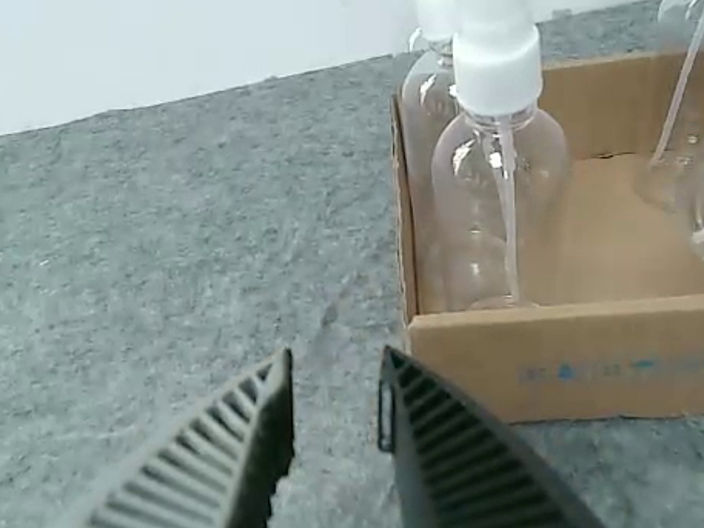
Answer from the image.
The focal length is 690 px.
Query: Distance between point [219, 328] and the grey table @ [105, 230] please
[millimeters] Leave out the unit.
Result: 107
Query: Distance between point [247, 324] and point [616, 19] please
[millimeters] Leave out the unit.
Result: 337
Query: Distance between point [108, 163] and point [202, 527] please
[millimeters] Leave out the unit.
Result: 376
